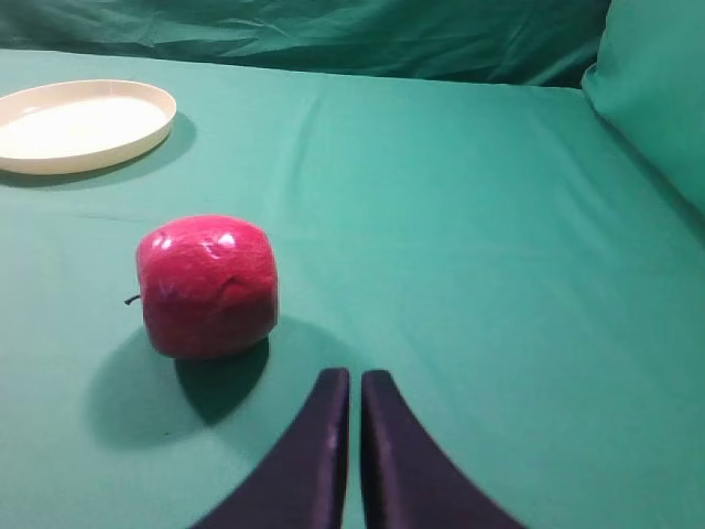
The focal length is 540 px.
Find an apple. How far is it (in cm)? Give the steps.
Position in the image: (207, 284)
Edge pixels: (203, 215), (213, 357)
Size in pixels = √((213 − 203)² + (357 − 215)²) = 142 px
True size ≈ 7.4 cm
Depth = focal length × true size ÷ size in pixels = 540 × 7.4 ÷ 142 = 28.1 cm
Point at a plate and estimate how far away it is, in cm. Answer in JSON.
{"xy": [83, 123], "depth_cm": 53.5}
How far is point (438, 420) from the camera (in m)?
0.275
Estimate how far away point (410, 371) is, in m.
0.299
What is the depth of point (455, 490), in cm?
7.4
